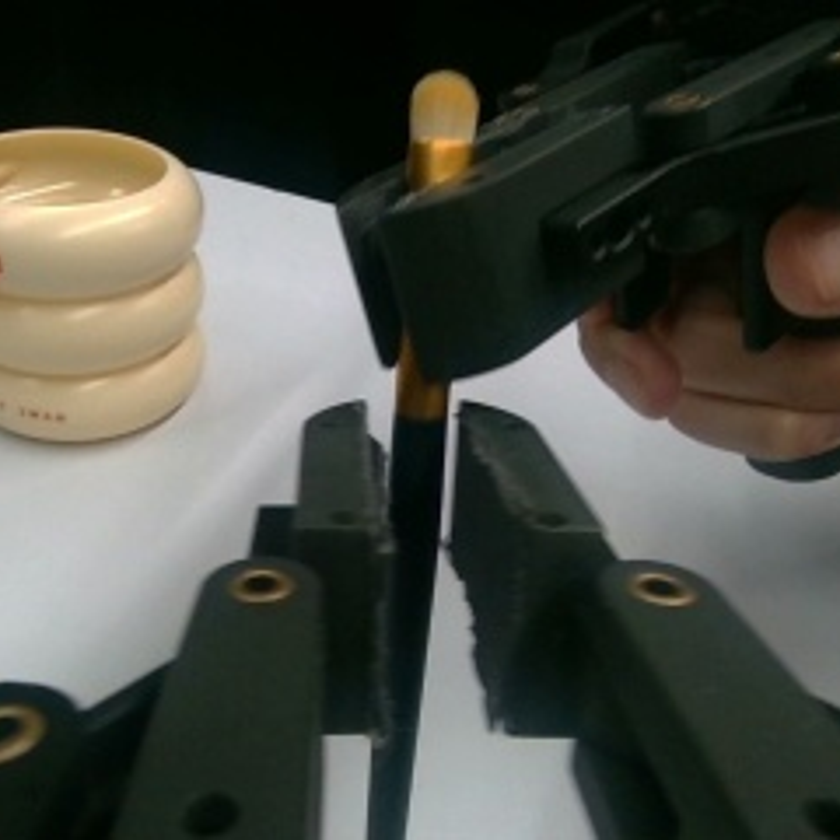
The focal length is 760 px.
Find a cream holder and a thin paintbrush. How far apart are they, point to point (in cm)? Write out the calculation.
Cream holder: pixel (54, 208), depth ≈ 24.7 cm
Thin paintbrush: pixel (446, 103), depth ≈ 9.3 cm
Gap in the image plane ≈ 11.1 cm
Depth gap = 24.7 − 9.3 = 15.4 cm
Straight-line distance = √(gap in the image plane² + depth gap²) = √(11.1² + 15.4²) = 19.0 cm
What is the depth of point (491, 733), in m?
0.222
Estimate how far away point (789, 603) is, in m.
0.276
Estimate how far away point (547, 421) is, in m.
0.347
